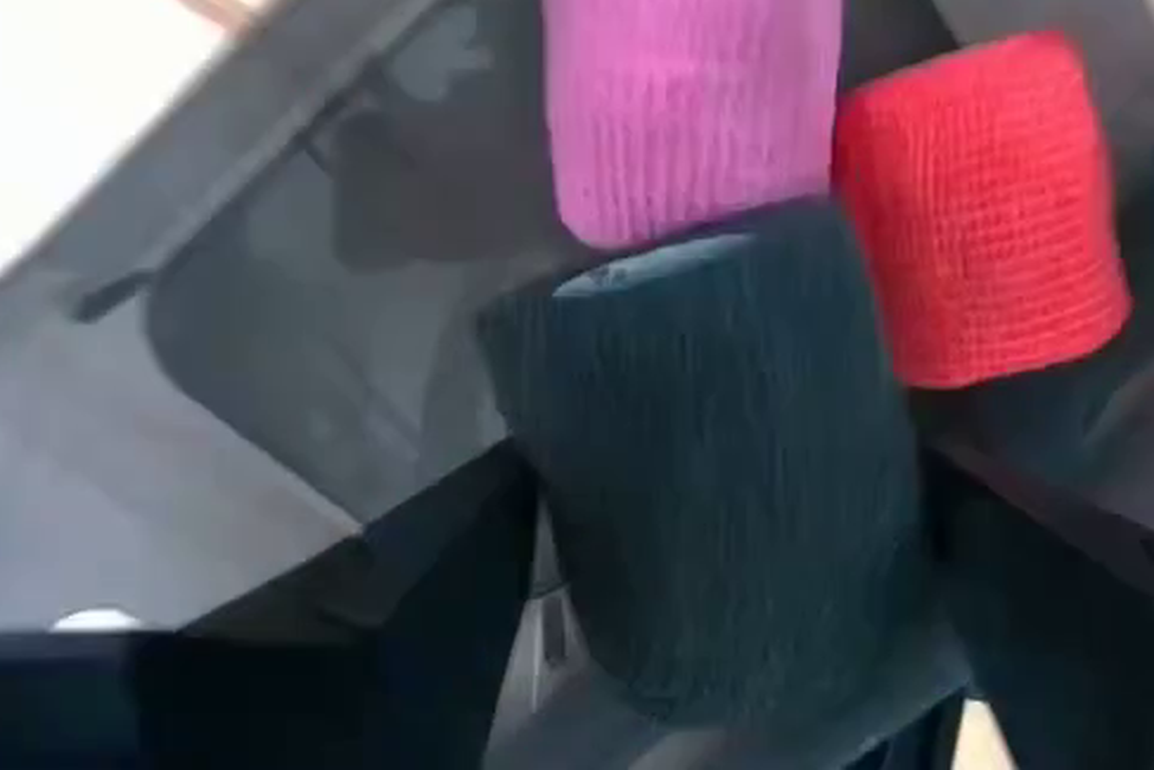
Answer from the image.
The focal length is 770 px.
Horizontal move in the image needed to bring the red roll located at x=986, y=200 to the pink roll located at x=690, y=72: left.
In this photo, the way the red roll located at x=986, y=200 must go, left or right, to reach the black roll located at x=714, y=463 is left.
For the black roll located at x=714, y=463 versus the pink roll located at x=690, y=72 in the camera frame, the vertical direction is down.
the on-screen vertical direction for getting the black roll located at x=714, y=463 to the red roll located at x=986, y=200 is up
